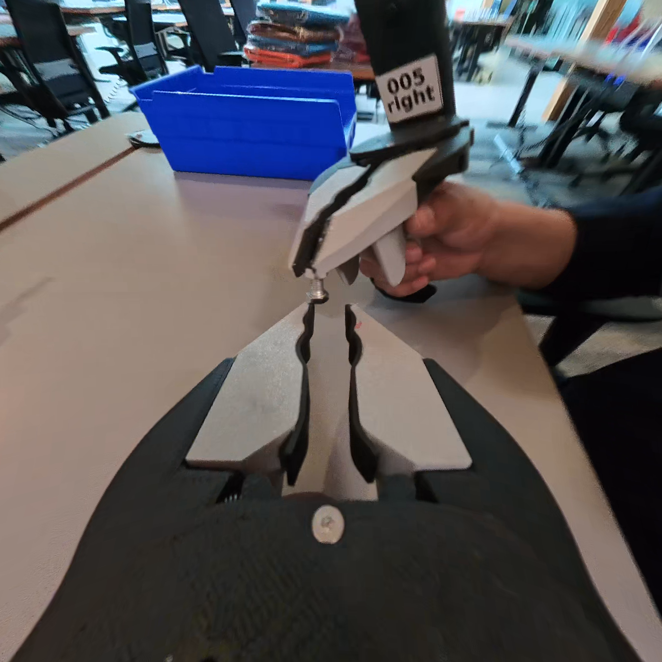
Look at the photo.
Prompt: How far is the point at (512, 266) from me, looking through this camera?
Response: 271 mm

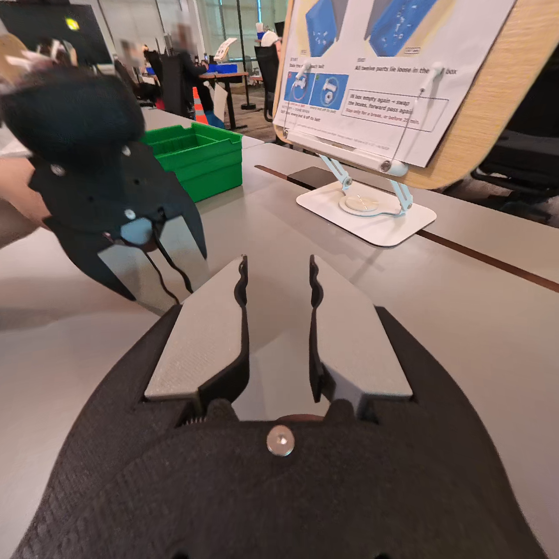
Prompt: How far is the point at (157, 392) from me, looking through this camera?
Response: 63 mm

